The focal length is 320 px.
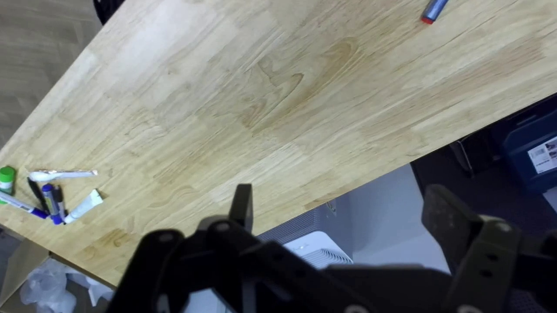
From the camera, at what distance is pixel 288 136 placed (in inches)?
23.38

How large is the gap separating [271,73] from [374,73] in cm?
16.4

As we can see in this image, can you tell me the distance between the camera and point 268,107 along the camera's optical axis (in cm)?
55.9

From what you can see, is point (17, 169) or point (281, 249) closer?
point (281, 249)

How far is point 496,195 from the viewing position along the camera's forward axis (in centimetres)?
100.4

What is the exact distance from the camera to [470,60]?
0.482 metres

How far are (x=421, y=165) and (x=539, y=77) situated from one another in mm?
792

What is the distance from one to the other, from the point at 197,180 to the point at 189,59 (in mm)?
266

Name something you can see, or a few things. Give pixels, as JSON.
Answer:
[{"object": "marker", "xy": [434, 10]}]

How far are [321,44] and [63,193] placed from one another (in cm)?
67.3

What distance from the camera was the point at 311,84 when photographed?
0.525m

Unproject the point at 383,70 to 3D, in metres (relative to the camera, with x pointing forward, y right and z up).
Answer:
(0.503, 0.163, 0.138)

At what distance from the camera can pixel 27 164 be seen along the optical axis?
69.3 cm

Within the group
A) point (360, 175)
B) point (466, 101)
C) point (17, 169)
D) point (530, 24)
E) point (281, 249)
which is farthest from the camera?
point (17, 169)

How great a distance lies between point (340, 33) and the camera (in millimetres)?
472

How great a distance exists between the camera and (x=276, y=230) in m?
1.141

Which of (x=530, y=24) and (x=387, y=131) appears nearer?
(x=530, y=24)

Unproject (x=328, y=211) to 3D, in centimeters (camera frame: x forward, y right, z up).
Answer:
(116.9, 17.7, -19.6)
